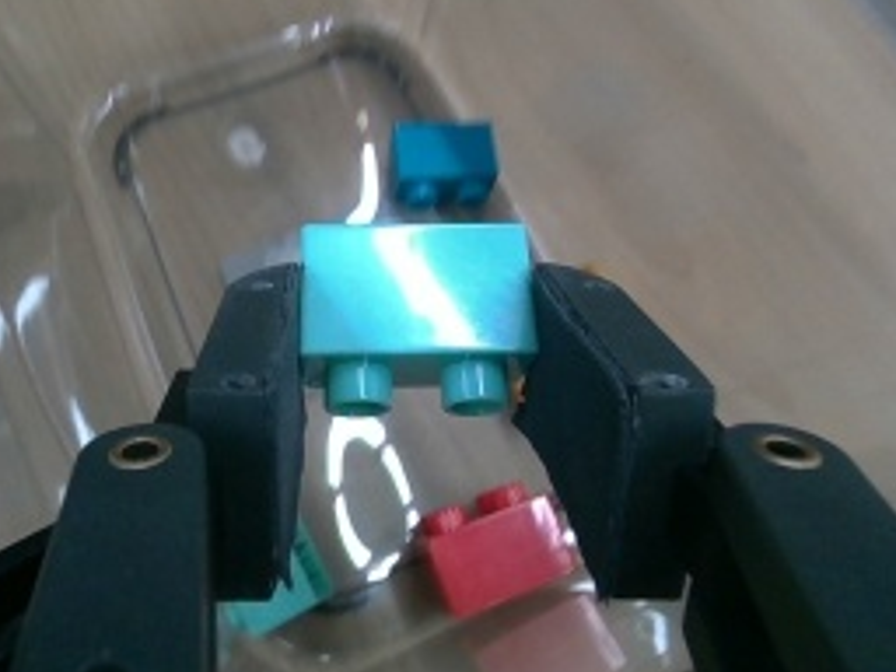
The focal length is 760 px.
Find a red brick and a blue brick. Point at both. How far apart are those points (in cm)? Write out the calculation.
Red brick: pixel (498, 547), depth: about 17.7 cm
Blue brick: pixel (442, 162), depth: about 23.4 cm
Offset in the image plane: about 9.9 cm
Depth offset = 23.4 - 17.7 = 5.7 cm
Total distance = sqrt(offset in the image plane^2 + depth offset^2) = sqrt(9.9^2 + 5.7^2) = 11.4 cm
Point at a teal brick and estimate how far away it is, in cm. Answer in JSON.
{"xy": [421, 288], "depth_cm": 9.9}
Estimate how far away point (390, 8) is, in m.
0.28
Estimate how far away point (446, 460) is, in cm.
21.9
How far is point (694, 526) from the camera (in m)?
0.07
